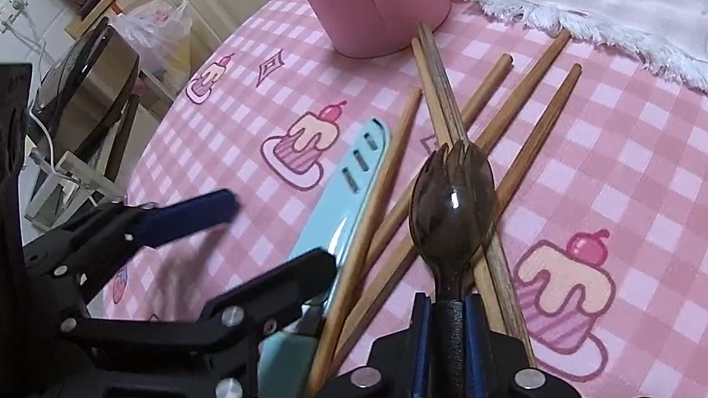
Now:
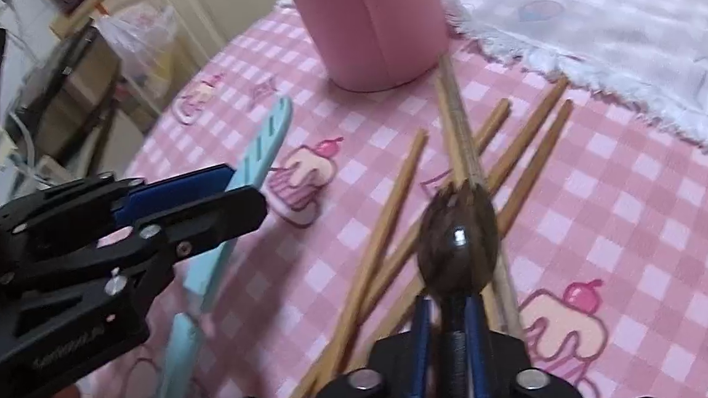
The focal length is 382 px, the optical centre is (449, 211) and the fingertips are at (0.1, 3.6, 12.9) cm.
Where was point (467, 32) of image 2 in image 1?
out of view
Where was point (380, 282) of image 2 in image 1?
[381, 236]
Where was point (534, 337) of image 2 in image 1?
[536, 290]
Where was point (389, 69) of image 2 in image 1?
[390, 33]
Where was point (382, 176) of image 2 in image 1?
[383, 135]
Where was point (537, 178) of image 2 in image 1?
[538, 130]
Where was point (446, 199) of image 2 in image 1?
[439, 161]
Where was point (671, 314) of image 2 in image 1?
[685, 268]
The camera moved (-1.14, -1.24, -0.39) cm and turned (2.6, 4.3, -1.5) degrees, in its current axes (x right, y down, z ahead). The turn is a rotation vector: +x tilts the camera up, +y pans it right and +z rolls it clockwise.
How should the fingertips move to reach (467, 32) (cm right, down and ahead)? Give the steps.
In image 1: out of view, so can't triangulate
Depth ≈ 20.5 cm
Right of the camera ≈ 1.1 cm
Down from the camera ≈ -10.4 cm
From the fingertips = (right, down, depth) - fingertips = (1.1, -10.4, 20.5) - (0.1, 3.6, 12.9) = (1.0, -14.0, 7.6) cm
Is that point where the fingertips would close? no
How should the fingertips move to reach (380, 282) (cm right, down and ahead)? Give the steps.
In image 1: (381, 236)
Lens distortion: small
Without the rotation = (381, 236) rotated by (-2.6, -4.3, 1.5) degrees = (350, 252)
Shift in x = 350 - 380 = -30 px
Pixels from centre = 350 - 449 = -99 px
Depth = (focal length × move right - pixels from centre × move ahead) / shift = (382 × (-1.14) - (-99) × (-0.39)) / (-30) = (-435.48 - 38.61) / (-30) = -474.09 / (-30) = 15.8 cm
Right of the camera = (x - centre x) × depth / focal length = (380 - 449) × 15.8 / 382 = -2.9 cm
Down from the camera = (y - centre y) × depth / focal length = (282 - 211) × 15.8 / 382 = 2.9 cm
From the fingertips = (right, down, depth) - fingertips = (-2.9, 2.9, 15.8) - (0.1, 3.6, 12.9) = (-3.0, -0.7, 2.9) cm
Is that point where the fingertips would close? no
